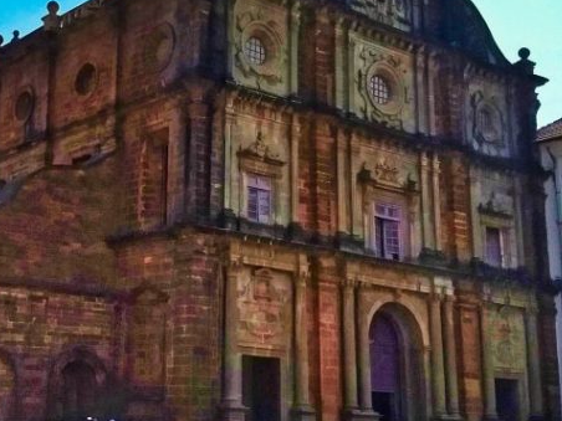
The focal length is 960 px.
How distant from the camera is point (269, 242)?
25.1 m

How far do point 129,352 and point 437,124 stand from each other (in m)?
12.7

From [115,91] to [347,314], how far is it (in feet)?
29.4

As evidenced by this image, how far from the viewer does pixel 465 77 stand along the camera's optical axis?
32.9 meters

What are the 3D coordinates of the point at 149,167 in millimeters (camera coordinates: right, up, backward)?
(-3501, 1161, -25390)

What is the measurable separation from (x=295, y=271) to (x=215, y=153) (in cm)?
391

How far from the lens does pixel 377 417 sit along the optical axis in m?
26.3

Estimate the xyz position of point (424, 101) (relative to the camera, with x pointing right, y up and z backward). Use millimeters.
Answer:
(4493, 3491, -31174)

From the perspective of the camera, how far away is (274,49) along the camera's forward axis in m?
27.0

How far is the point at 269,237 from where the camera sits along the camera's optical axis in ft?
82.3

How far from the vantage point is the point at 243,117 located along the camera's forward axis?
84.0ft

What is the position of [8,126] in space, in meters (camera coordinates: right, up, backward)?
(-9.20, 2.85, -31.45)

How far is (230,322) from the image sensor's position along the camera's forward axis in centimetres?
2400

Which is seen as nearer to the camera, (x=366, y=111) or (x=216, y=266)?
(x=216, y=266)

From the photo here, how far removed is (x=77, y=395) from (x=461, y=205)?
13713 mm

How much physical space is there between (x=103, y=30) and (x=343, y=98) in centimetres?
739

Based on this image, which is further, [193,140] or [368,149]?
[368,149]

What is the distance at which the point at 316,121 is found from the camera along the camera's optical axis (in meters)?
27.4

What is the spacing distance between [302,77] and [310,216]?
13.4 ft

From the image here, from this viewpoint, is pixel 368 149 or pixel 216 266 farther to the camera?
pixel 368 149

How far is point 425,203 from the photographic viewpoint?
30204 mm
